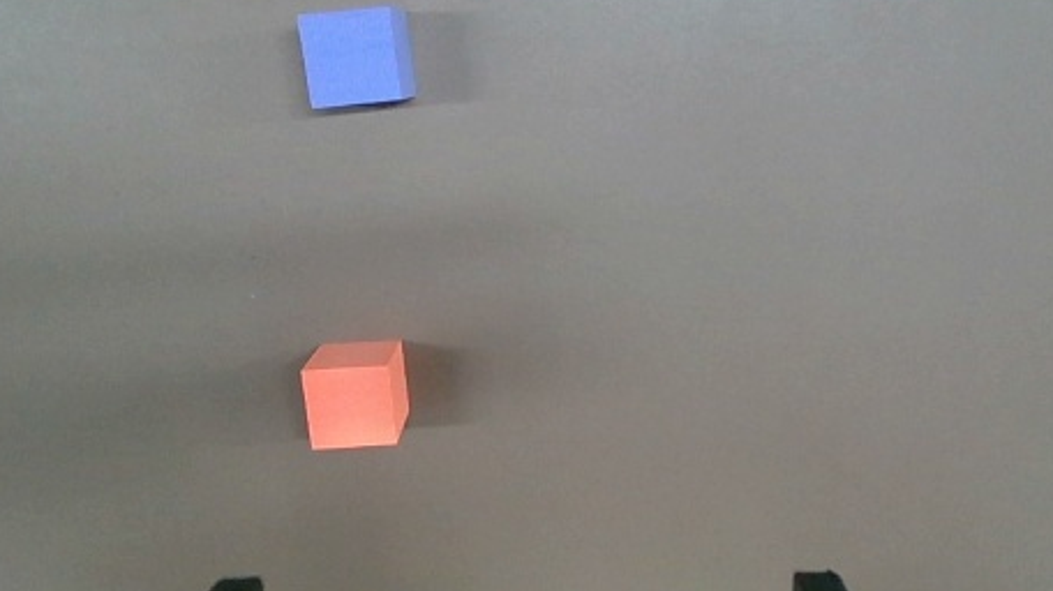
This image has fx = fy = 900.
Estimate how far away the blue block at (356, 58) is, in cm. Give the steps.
Real span: about 5.9 cm
Opposite edges: (351, 11), (362, 105)
Apparent span = sqrt((362 - 351)^2 + (105 - 11)^2) = 95 px
Depth = focal length * real span / apparent span = 900 * 5.9 / 95 = 55.9 cm
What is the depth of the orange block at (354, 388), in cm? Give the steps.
Real span: about 7.7 cm
Opposite edges: (350, 342), (359, 446)
Apparent span = sqrt((359 - 350)^2 + (446 - 342)^2) = 104 px
Depth = focal length * real span / apparent span = 900 * 7.7 / 104 = 66.6 cm
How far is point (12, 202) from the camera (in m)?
0.650
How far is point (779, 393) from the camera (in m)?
0.696
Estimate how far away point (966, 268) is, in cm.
67.4
